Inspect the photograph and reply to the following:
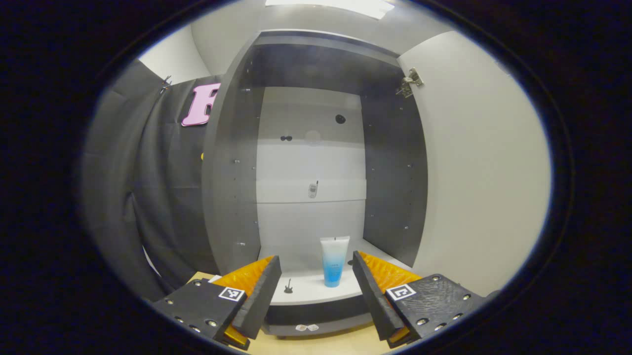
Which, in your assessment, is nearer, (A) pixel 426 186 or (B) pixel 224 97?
(B) pixel 224 97

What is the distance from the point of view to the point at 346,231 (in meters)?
0.525

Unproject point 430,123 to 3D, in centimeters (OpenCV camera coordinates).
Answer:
(23.2, -12.8, 23.4)

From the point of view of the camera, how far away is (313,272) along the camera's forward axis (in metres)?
0.320

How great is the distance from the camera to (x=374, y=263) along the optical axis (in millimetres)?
113

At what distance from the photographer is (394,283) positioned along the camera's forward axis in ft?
0.250

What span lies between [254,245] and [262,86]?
0.567 m

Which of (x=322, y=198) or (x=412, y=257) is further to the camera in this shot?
(x=322, y=198)

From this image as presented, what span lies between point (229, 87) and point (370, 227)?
0.566 m

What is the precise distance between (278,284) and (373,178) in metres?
0.442

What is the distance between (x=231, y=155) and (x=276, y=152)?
10.08 inches

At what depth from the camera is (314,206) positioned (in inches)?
19.74

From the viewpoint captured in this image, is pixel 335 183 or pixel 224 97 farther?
pixel 335 183

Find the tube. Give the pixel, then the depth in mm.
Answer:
(334,260), 249 mm

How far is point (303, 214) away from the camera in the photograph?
1.617 ft

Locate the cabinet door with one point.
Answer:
[484,187]

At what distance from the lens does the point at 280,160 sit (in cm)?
48.7

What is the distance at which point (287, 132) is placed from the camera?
497 millimetres

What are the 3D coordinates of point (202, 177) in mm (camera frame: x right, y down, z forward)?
(-136, -3, 155)
